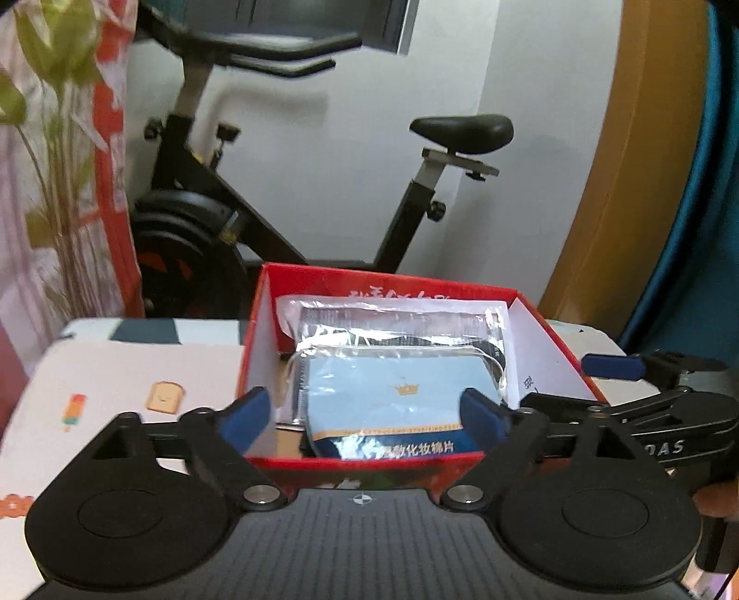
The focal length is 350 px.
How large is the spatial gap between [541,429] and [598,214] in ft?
2.101

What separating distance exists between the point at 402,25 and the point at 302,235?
0.778 metres

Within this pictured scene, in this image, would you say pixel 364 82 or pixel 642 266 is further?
pixel 364 82

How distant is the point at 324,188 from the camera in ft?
3.295

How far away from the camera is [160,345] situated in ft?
1.260

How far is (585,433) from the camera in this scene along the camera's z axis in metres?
0.076

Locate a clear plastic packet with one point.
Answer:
(393, 323)

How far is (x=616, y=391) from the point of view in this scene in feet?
1.512

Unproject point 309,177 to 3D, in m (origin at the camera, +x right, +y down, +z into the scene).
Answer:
(-0.165, -0.399, 0.979)

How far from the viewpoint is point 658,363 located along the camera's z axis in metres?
0.172

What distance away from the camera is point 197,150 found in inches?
33.82

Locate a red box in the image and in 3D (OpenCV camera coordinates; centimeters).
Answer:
[541,325], at (20.0, 1.7, 35.4)

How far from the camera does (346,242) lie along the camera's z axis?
111.8 cm

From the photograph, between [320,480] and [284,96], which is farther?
[284,96]

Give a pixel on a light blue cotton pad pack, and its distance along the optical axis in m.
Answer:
(397, 393), 0.287 m

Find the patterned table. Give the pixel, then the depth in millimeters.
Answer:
(116, 369), 331 millimeters

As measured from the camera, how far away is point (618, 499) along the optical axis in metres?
0.046

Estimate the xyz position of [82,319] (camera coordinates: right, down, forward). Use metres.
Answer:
(-0.418, 0.013, 0.388)

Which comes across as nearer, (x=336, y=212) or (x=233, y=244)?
(x=233, y=244)

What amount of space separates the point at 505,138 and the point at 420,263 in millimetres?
627

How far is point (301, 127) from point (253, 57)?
20.58 inches
